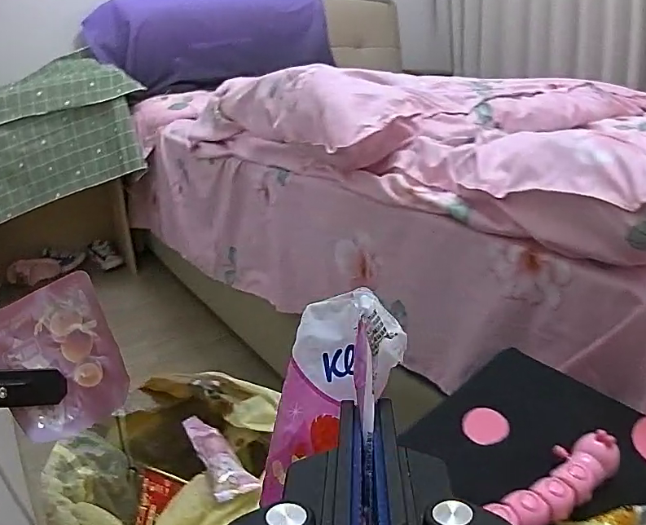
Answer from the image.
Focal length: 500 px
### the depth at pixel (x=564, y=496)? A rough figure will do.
~28 cm.

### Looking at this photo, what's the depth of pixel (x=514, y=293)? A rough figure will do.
~57 cm.

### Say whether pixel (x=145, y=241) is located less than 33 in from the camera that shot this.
No.

